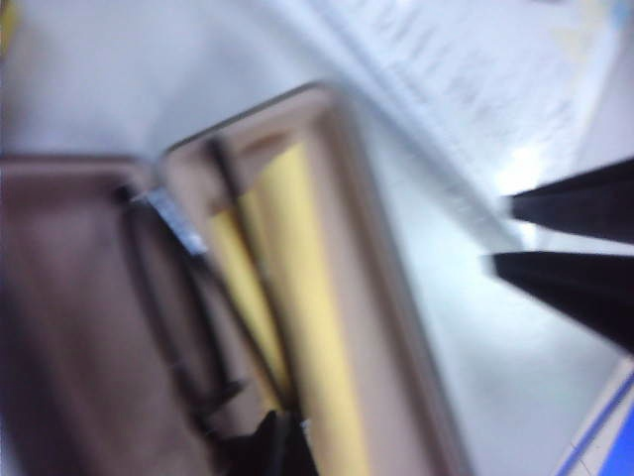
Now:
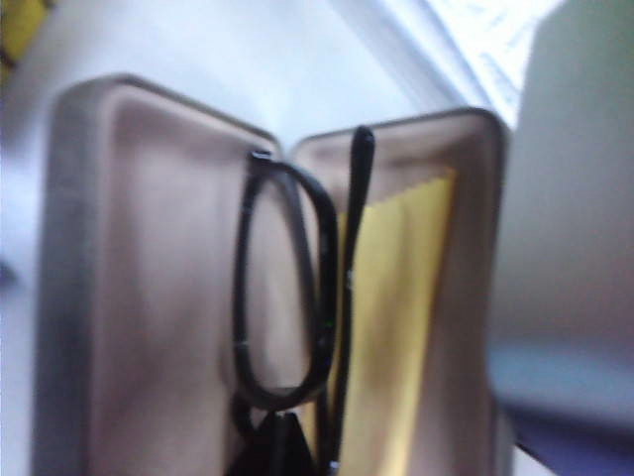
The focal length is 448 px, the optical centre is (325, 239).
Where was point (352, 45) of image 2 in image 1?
[279, 70]
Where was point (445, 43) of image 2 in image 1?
[358, 60]
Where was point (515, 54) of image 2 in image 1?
[418, 62]
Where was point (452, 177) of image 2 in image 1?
moved
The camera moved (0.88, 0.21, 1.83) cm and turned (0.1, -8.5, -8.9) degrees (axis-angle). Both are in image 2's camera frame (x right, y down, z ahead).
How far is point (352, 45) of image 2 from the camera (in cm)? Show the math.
Match in image 1: (279, 70)
Lens distortion: small
Corrected for the turn = (279, 70) rotated by (-0.1, 8.5, 8.9) degrees = (372, 71)
Disparity in y = 71 − 45 = 26 px
Pixels from centre = 71 − 239 = -168 px
Depth = (focal length × move down − pixels from centre × move ahead) ÷ disparity = (448 × 0.21 − (-168) × 1.83) ÷ 26 = (94.08 − (-307.44)) ÷ 26 = 401.52 ÷ 26 = 15.4 cm
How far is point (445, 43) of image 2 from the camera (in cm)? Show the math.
Match in image 1: (358, 60)
Lens distortion: small
Corrected for the turn = (358, 60) rotated by (-0.1, 8.5, 8.9) degrees = (454, 69)
Disparity in y = 69 − 43 = 26 px
Pixels from centre = 69 − 239 = -170 px
Depth = (focal length × move down − pixels from centre × move ahead) ÷ disparity = (448 × 0.21 − (-170) × 1.83) ÷ 26 = (94.08 − (-311.1)) ÷ 26 = 405.18 ÷ 26 = 15.6 cm
